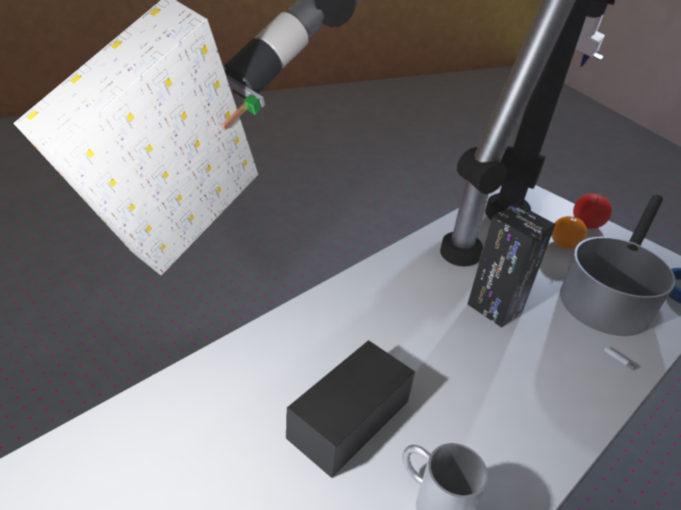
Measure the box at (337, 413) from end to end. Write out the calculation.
True span ≈ 18.6 cm
Edges: (300, 450), (394, 357)
Apparent span = √((394 − 300)² + (450 − 357)²) = 132 px
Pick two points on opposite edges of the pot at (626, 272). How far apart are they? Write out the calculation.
True span ≈ 17.6 cm
Edges: (603, 237), (655, 316)
Apparent span = √((655 − 603)² + (316 − 237)²) = 95 px
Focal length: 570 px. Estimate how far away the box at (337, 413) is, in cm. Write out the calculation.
Depth = focal length × true span ÷ apparent span = 570 × 18.6 ÷ 132 = 80.3 cm
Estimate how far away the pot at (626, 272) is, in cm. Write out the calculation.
Depth = focal length × true span ÷ apparent span = 570 × 17.6 ÷ 95 = 105.6 cm
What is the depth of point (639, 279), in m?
1.084
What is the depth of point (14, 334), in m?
1.949
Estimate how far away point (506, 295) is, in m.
0.963
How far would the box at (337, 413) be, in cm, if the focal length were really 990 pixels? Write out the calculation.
Depth = focal length × true span ÷ apparent span = 990 × 18.6 ÷ 132 = 139.5 cm
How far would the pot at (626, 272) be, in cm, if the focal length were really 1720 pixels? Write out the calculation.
Depth = focal length × true span ÷ apparent span = 1720 × 17.6 ÷ 95 = 318.7 cm
